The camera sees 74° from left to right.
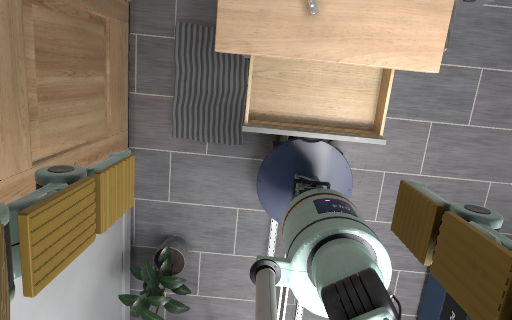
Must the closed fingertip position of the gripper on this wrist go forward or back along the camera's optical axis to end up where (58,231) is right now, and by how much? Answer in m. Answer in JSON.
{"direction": "back", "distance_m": 0.069}

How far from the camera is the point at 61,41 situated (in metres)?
1.239

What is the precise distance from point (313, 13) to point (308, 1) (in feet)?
0.113

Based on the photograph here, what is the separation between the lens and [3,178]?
3.312ft

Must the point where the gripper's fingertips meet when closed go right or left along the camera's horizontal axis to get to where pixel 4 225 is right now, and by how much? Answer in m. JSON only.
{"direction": "left", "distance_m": 0.087}

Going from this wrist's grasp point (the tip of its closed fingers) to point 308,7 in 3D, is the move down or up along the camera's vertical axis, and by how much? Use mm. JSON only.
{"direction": "up", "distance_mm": 447}

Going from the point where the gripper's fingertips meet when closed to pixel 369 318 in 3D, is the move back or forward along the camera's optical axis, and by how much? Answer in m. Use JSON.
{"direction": "forward", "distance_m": 0.480}

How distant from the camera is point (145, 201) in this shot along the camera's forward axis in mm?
2065

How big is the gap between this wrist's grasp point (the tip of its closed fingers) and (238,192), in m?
1.855

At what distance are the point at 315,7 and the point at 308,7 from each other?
0.76 inches

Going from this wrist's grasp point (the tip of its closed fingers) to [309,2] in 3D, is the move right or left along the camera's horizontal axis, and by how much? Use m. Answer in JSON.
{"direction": "right", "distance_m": 0.143}

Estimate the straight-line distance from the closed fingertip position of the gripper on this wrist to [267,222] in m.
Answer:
1.921

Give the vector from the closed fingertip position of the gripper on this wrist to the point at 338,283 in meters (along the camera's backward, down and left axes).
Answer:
(-0.587, 0.262, -0.184)

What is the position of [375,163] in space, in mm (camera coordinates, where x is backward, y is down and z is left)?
(-1988, 20, -693)

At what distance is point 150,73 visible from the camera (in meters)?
1.886

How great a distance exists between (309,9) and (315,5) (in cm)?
1.9

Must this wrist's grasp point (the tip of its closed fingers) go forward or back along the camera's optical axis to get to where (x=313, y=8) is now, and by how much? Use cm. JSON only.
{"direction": "forward", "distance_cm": 75.3}

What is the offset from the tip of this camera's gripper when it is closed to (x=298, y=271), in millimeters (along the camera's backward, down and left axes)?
(-765, 293, -114)

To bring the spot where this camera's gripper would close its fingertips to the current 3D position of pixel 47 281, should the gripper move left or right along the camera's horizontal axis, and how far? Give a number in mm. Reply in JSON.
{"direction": "left", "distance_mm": 82}

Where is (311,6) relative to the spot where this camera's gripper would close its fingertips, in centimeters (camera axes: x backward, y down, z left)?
(-75.2, -44.7, -14.9)
